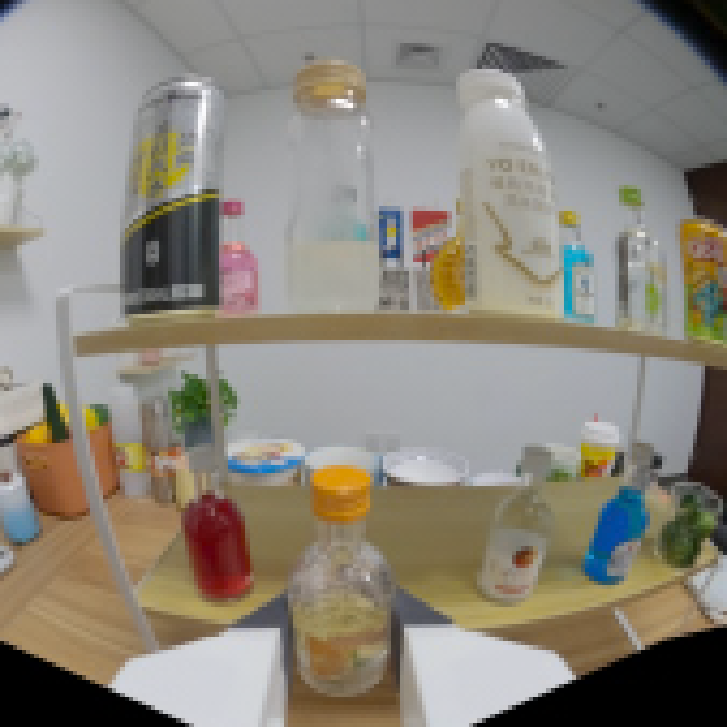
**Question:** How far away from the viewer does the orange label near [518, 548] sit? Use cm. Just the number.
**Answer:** 17.9

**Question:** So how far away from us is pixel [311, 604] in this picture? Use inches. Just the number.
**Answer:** 3.6

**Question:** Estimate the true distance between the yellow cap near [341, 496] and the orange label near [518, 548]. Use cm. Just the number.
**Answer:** 14.6

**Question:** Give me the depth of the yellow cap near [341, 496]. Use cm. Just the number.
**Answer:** 8.9

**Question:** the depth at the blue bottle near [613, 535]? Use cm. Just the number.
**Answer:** 18.7

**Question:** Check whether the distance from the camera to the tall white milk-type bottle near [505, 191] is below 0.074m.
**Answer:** no

